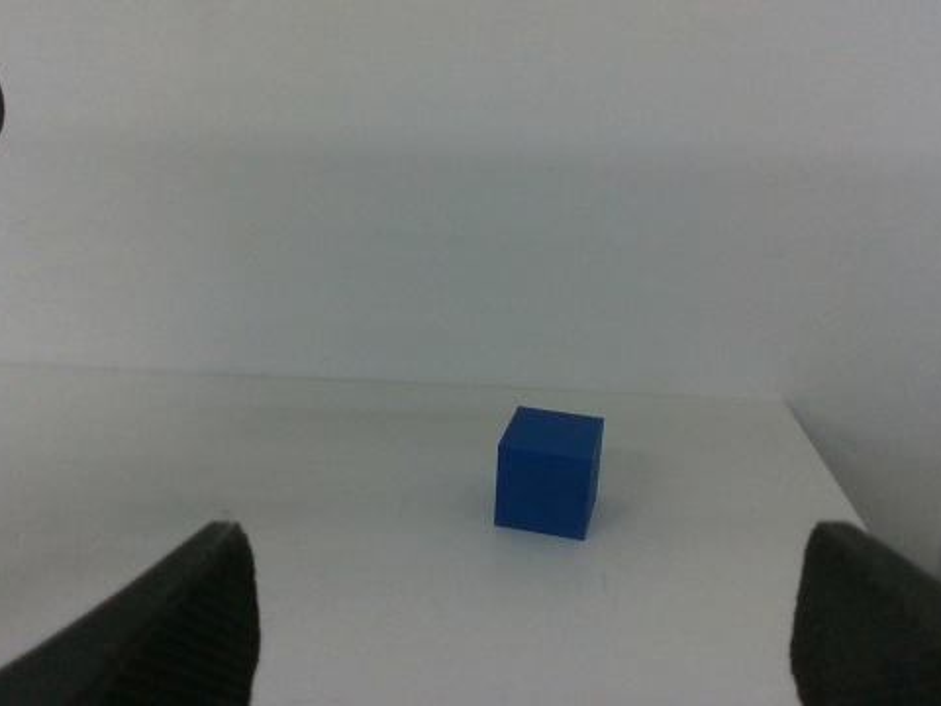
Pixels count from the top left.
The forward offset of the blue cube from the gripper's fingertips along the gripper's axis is 32.6 centimetres.
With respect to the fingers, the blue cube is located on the right.
